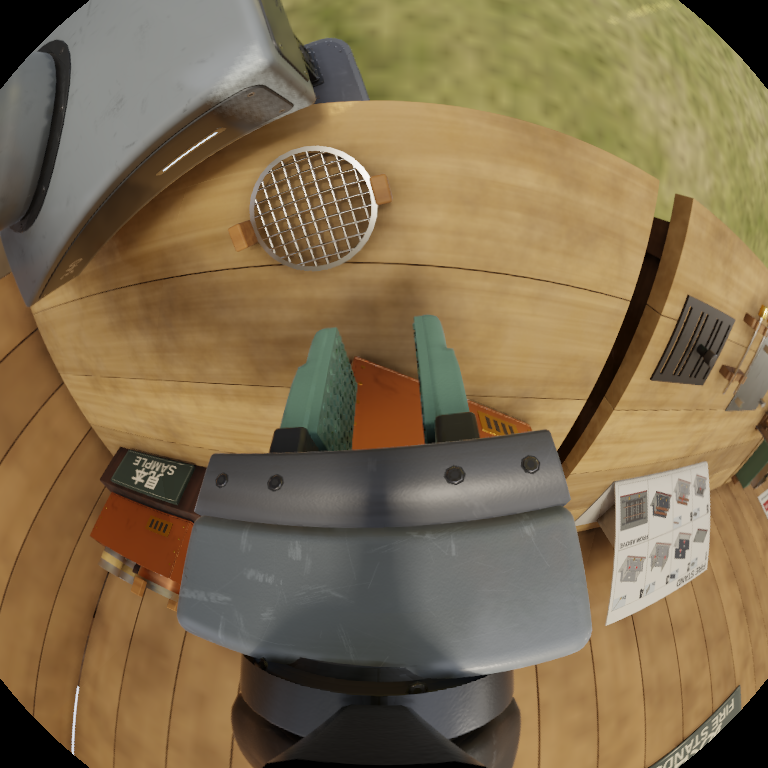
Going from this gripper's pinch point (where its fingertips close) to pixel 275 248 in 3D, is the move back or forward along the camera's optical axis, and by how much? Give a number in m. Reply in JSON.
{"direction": "forward", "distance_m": 0.084}

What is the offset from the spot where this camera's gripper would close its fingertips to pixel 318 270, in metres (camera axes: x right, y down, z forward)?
(-0.054, -0.082, 0.096)

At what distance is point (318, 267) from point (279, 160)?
98mm

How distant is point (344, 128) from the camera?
0.16 m

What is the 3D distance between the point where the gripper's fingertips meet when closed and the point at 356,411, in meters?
0.11

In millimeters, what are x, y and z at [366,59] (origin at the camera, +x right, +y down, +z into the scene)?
(-56, -1046, 515)

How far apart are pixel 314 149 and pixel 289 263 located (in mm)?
98

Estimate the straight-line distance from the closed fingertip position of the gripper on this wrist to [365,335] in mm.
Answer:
156

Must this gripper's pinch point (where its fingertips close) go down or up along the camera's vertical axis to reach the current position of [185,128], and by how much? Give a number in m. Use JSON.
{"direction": "up", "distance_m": 0.107}

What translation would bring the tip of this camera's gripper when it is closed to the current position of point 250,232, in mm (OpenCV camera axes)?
(-108, -110, 67)

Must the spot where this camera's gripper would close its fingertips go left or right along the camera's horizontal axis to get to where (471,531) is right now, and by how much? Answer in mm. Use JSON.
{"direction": "right", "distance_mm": 18}

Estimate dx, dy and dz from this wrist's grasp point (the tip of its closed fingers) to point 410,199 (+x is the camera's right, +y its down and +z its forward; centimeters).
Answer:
(2.2, -13.4, 7.0)

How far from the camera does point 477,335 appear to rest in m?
0.28

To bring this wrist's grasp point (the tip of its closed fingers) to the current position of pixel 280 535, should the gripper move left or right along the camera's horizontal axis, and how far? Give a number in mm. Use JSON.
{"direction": "left", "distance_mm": 22}

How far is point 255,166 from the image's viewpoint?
0.18 m

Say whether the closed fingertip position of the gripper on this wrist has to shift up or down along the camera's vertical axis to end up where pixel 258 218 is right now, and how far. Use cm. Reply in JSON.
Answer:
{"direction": "up", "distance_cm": 12.7}

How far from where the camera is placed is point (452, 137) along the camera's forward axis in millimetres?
165

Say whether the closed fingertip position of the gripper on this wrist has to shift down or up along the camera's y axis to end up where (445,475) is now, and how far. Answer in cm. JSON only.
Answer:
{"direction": "down", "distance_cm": 3.3}

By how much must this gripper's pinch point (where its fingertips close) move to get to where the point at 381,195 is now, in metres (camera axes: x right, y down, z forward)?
(-0.001, -0.116, 0.040)

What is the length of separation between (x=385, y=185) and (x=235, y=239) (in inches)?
4.78
